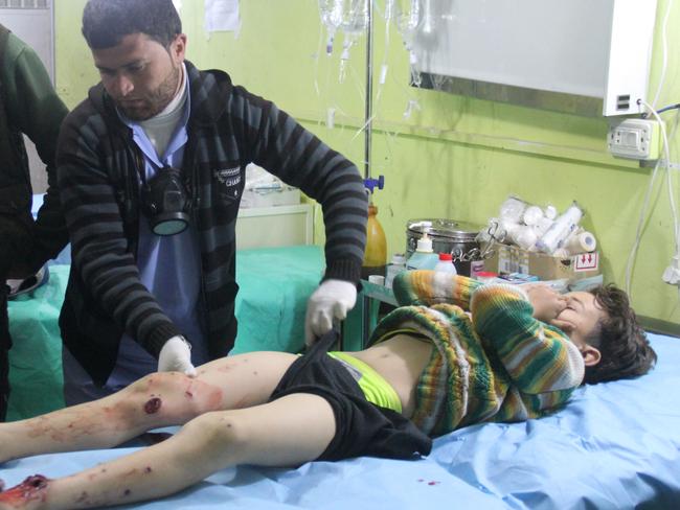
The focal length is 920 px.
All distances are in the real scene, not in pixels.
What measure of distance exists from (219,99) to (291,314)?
1282 millimetres

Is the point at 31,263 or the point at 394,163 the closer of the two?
the point at 31,263

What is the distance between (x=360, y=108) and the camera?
11.3 ft

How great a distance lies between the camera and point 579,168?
8.45 feet

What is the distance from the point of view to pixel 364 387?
1.76m

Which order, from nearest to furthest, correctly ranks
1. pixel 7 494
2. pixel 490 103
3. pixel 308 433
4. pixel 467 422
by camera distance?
pixel 7 494 → pixel 308 433 → pixel 467 422 → pixel 490 103

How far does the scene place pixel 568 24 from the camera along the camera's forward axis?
2422 mm

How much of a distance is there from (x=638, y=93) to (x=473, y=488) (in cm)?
127

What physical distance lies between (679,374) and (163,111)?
126cm

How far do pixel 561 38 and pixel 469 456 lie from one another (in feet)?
4.21

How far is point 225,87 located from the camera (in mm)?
1799

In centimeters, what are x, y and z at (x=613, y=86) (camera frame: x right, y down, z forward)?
(69, -43, 232)

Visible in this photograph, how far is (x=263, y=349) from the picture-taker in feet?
9.54

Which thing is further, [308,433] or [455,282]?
[455,282]

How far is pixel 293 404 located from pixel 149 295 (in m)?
0.34

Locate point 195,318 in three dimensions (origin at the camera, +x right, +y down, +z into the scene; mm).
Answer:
(-301, 132, 1905)

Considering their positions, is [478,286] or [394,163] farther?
[394,163]

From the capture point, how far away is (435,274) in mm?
2061

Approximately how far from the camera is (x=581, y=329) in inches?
79.4

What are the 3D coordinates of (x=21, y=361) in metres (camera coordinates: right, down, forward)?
(-0.90, 0.30, 2.57)

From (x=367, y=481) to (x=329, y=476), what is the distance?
0.22 ft

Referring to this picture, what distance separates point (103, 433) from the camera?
1.57 m

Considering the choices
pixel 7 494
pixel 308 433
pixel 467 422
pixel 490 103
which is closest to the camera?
pixel 7 494
